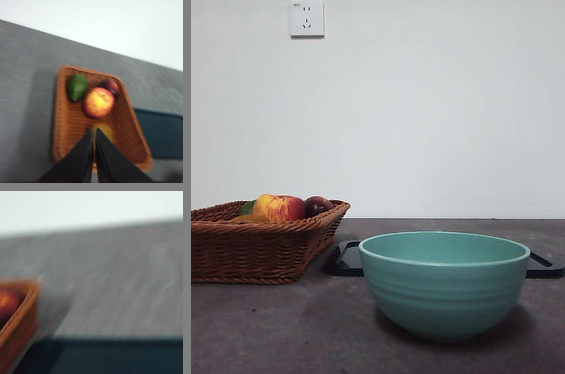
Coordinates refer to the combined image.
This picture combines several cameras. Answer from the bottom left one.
Report the depth value at point column 28, row 289.
A) 2.05 meters
B) 3.80 meters
C) 1.11 meters
D) 0.60 meters
D
the depth at point column 127, row 202?
A) 0.80 meters
B) 0.46 meters
A
What's nearer the camera in this picture, point column 95, row 239 or point column 20, row 323?
A) point column 95, row 239
B) point column 20, row 323
B
i need the depth for point column 27, row 300
A) 2.21 meters
B) 1.12 meters
C) 0.57 meters
C
What's the difference between how far point column 11, row 196 is and how far point column 143, row 196 is from the camera?
A) 0.12 meters
B) 0.18 meters
C) 0.28 meters
D) 0.08 meters
A
How far would I have to move to get from point column 95, row 239 to point column 27, row 300 in a straight line?
A) 0.60 meters
B) 0.28 meters
C) 2.71 meters
D) 1.27 meters
B
So how far is point column 28, row 289 from point column 20, row 323?
A) 0.06 meters
B) 0.03 meters
C) 0.02 meters
A
